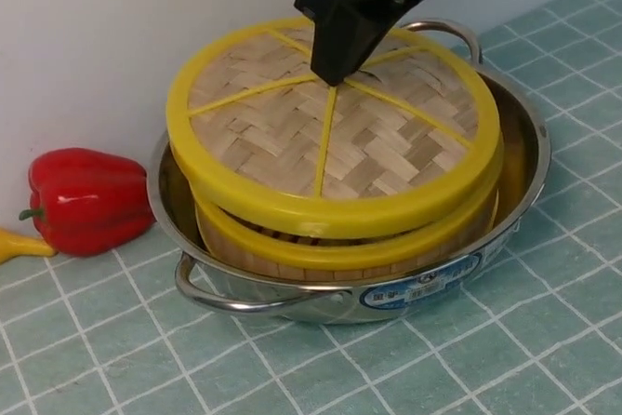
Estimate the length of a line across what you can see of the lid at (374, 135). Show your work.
Actual span ~ 21.5 cm
Edge pixels: (166, 109), (499, 151)
Span in pixels = sqrt((499 - 166)**2 + (151 - 109)**2) = 336 px
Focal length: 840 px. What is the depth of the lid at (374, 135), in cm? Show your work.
Depth = focal length * actual span / span in pixels = 840 * 21.5 / 336 = 53.8 cm
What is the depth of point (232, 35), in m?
0.584
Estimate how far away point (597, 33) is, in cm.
80.5
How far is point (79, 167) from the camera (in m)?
0.601
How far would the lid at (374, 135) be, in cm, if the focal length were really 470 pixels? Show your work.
Depth = focal length * actual span / span in pixels = 470 * 21.5 / 336 = 30.1 cm
